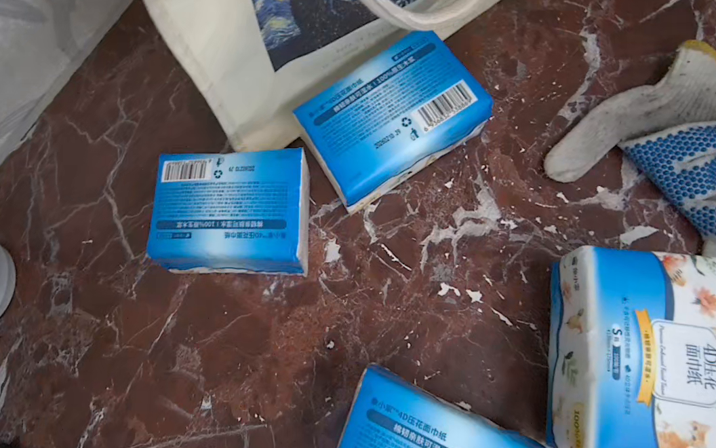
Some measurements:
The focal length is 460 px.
1. Where along the depth axis is the surface at (66, 312), counting from the camera? A rough figure will do.
414 mm
2. Where along the depth axis is the surface at (354, 111), counting from the camera? A rough figure will do.
379 mm
3. Where along the depth axis is the surface at (370, 302), counting from the camera? A rough figure will do.
416 mm
